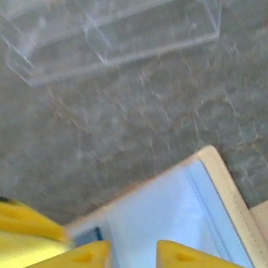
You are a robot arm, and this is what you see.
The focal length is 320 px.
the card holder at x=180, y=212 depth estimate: 186 mm.
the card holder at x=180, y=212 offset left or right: Right: 26 mm.
